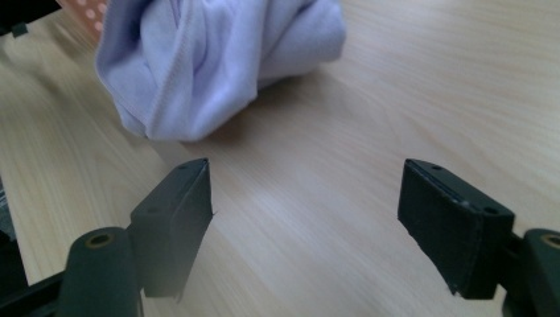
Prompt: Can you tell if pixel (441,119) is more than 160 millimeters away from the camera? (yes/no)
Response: Yes

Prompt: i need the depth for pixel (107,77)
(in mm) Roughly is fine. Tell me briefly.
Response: Looks like 180 millimeters.

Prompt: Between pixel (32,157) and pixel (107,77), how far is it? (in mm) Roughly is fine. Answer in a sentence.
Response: I get 140 millimeters.

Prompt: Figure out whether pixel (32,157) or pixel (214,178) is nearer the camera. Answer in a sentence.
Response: It looks like pixel (214,178) is nearer.

